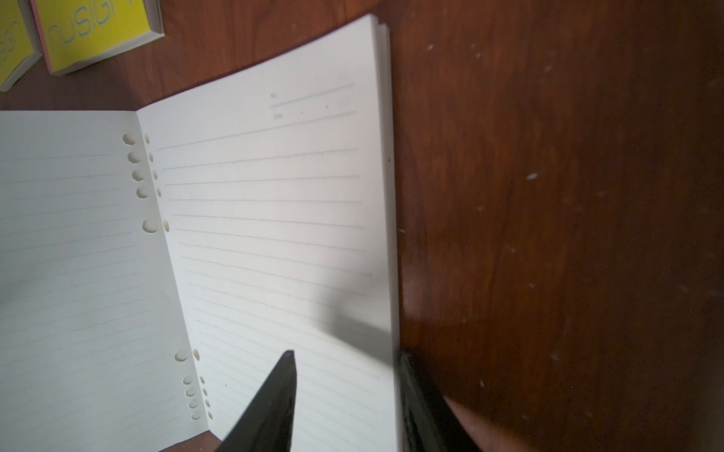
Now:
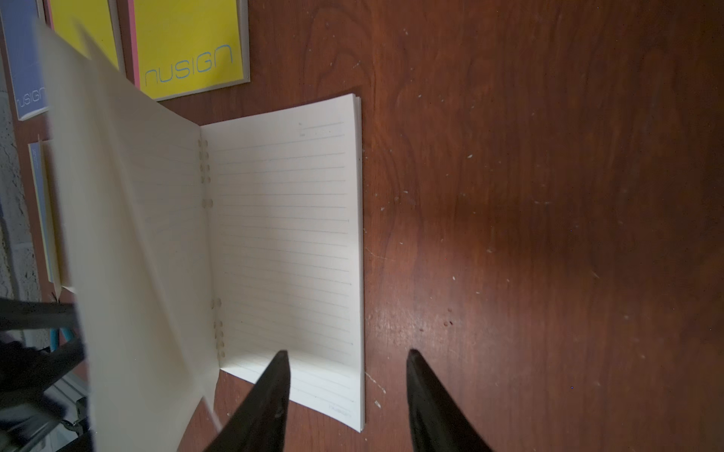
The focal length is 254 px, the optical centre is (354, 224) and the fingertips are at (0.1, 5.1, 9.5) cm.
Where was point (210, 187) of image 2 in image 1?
[161, 204]
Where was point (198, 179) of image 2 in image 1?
[132, 194]
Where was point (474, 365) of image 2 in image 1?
out of view
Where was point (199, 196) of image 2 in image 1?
[136, 217]
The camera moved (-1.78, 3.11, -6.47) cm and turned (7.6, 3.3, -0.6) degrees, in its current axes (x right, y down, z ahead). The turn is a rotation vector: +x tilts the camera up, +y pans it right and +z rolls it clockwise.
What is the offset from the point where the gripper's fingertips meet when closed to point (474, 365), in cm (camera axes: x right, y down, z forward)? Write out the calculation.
In image 1: out of view, so can't triangulate
Estimated depth ~ 14.3 cm
Right of the camera ~ 6.8 cm
Down from the camera ~ 7.4 cm
From the fingertips = (right, down, depth) - fingertips = (6.8, 7.4, 14.3) - (0.1, 5.1, 9.5) = (6.7, 2.3, 4.8) cm
Would the fingertips close on that exact spot? no
